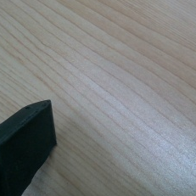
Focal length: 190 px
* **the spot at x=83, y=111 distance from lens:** 4 inches
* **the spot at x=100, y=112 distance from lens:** 4 inches
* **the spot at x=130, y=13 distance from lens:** 5 inches
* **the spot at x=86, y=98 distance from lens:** 4 inches
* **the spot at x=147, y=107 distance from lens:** 4 inches
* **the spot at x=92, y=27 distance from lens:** 5 inches
